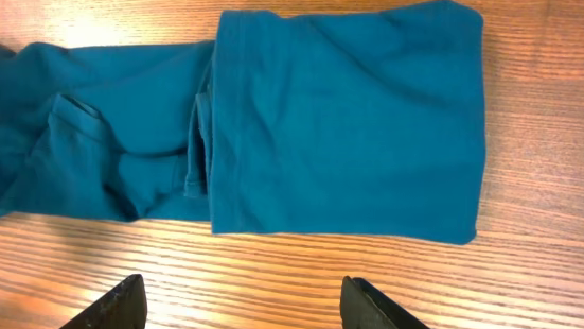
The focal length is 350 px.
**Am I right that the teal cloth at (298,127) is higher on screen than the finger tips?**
yes

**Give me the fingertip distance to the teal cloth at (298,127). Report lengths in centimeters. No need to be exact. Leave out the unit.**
17

